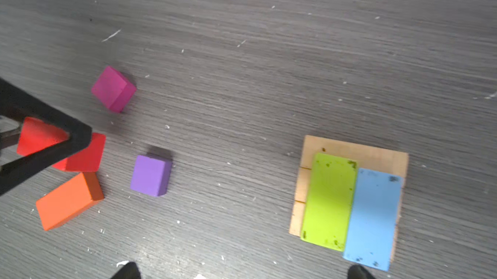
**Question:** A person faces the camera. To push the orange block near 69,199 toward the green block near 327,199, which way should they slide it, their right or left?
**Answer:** left

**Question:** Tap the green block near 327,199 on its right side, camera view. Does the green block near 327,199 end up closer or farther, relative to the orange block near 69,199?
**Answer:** closer

